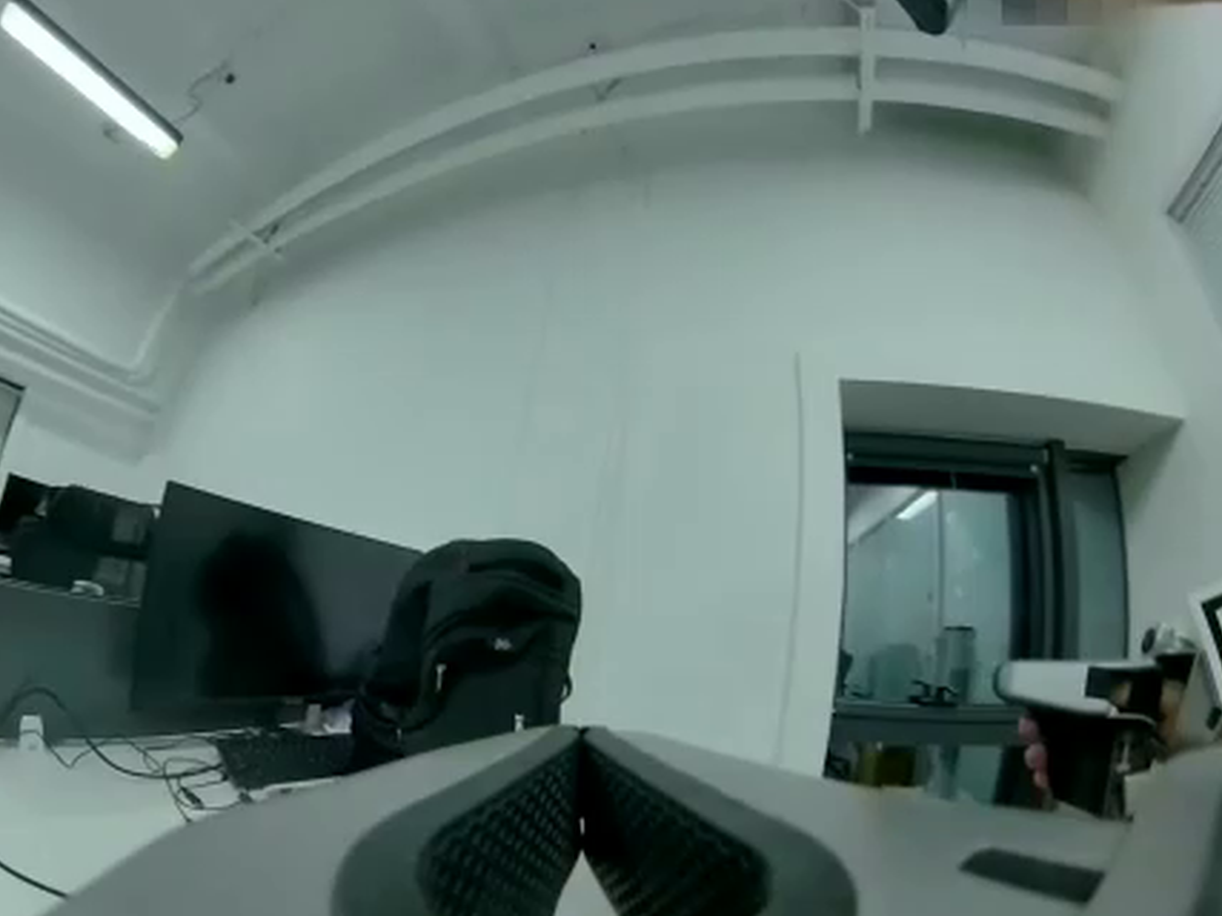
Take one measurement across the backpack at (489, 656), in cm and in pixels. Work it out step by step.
Real size ≈ 29.9 cm
Edge pixels: (373, 656), (568, 656)
Size in the image = 568 - 373 = 195 px
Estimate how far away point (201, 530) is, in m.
0.574
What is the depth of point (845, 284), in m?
1.065
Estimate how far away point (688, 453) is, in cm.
109.5
